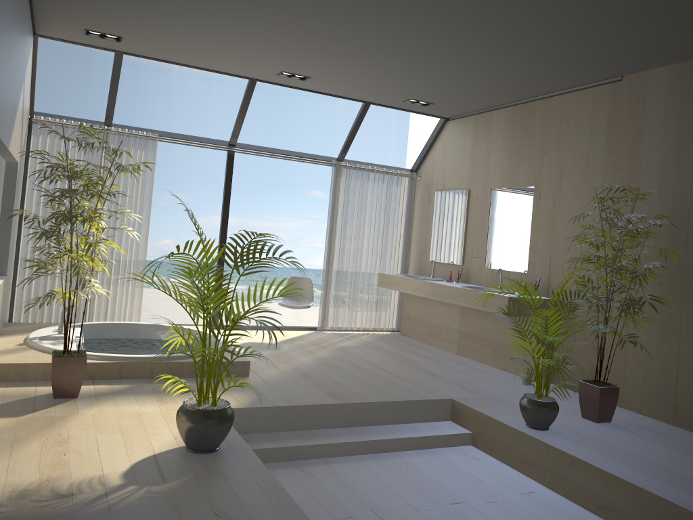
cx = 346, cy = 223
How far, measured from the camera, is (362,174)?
7531mm

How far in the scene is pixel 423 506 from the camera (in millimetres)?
3295

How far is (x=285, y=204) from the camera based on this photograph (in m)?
17.5

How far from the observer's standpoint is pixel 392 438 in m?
4.10

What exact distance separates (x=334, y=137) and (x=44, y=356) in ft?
46.2

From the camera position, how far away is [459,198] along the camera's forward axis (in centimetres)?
702

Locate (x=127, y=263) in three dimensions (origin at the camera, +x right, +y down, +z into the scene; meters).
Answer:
(-2.32, 0.42, 6.34)

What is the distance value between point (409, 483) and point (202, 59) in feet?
13.8

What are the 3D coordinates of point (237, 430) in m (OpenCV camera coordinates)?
(-0.71, 1.35, 3.90)

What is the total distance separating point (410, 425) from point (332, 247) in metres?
3.24

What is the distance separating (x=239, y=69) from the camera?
5997 millimetres

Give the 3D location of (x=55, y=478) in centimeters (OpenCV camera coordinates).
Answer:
(-128, 112, 263)

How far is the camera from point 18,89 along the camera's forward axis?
437cm

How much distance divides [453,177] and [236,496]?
5213 mm

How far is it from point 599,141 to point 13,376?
497cm

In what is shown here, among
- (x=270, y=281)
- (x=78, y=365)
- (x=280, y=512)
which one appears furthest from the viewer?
(x=270, y=281)

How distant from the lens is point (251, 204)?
17.3 metres

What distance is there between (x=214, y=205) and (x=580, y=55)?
1355cm

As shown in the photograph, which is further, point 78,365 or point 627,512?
point 78,365

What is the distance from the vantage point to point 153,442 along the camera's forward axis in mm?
3163

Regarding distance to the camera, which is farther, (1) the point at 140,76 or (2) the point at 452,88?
(1) the point at 140,76

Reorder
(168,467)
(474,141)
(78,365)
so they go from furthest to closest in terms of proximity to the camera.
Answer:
1. (474,141)
2. (78,365)
3. (168,467)

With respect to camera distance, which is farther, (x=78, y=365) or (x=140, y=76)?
(x=140, y=76)
